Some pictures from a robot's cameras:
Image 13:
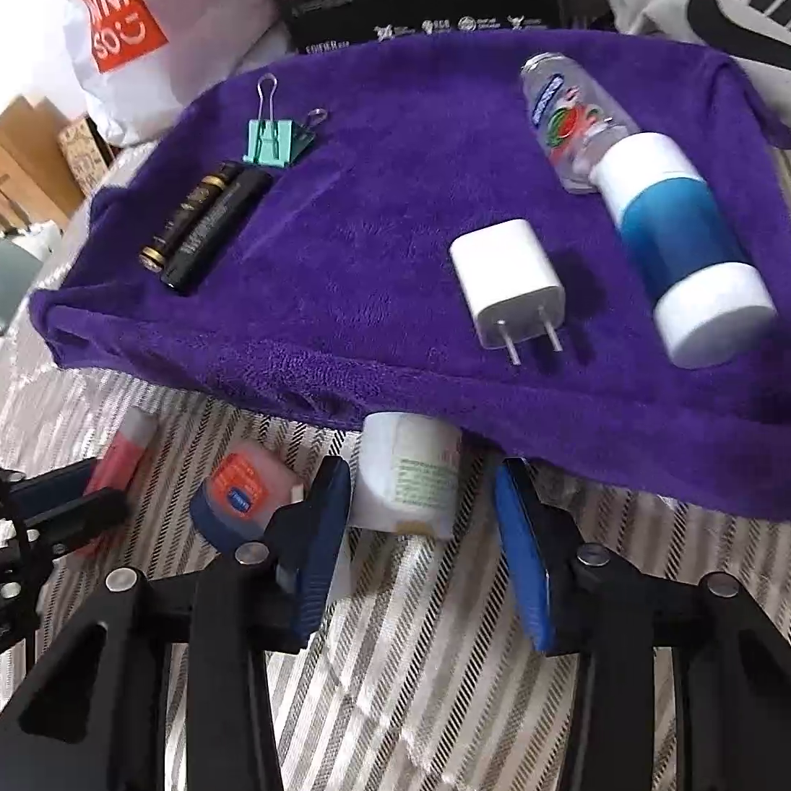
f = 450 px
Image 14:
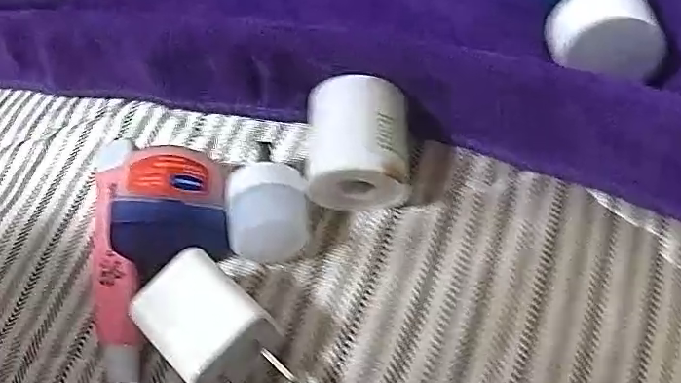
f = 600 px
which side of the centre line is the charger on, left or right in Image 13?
Right

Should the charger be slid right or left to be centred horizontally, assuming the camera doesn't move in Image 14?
Right

